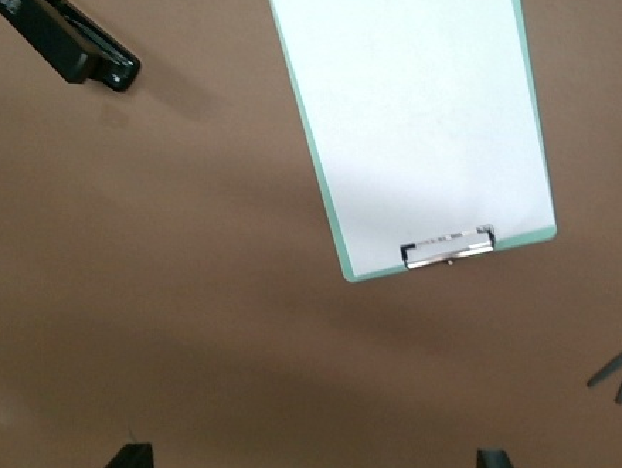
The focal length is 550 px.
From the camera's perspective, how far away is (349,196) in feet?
1.825

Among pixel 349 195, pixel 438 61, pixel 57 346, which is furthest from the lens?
pixel 57 346

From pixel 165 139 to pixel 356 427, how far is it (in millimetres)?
377

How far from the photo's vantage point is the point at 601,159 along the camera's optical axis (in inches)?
20.18

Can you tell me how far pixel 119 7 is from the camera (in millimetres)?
549

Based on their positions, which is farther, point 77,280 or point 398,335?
point 77,280

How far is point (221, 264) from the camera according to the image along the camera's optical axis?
0.595m

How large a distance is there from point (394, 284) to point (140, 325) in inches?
11.32

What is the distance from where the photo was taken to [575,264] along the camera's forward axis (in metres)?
0.539

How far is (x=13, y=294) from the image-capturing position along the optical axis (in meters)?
0.640

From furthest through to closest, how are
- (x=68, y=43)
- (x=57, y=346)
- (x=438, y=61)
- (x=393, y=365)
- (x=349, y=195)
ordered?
(x=57, y=346)
(x=393, y=365)
(x=349, y=195)
(x=438, y=61)
(x=68, y=43)

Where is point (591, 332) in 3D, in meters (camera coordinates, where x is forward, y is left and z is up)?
(0.551, -0.296, -0.104)

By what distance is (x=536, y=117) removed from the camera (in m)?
0.512

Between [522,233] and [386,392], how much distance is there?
229 mm

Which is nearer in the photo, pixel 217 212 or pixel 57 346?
pixel 217 212

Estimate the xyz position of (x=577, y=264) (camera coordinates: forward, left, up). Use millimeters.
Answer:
(538, -272, -31)

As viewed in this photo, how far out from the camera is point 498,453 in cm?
13.3

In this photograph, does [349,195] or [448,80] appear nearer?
[448,80]

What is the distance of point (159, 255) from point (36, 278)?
0.485 feet

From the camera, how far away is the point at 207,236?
1.936 feet

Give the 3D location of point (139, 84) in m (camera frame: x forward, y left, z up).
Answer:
(0.563, 0.168, 0.147)

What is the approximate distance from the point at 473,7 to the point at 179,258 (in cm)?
38.5

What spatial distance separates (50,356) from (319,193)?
1.221 ft
